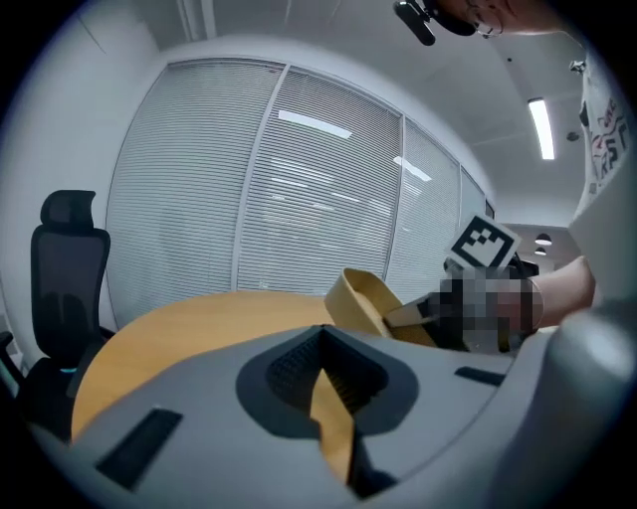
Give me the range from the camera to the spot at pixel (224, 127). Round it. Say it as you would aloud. sixty-two centimetres
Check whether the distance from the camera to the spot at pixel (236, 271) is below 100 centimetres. yes
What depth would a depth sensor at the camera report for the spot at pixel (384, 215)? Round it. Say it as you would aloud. one hundred one centimetres
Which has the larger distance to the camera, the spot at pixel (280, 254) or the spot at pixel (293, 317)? the spot at pixel (280, 254)
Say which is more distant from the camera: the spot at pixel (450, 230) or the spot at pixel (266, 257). the spot at pixel (450, 230)
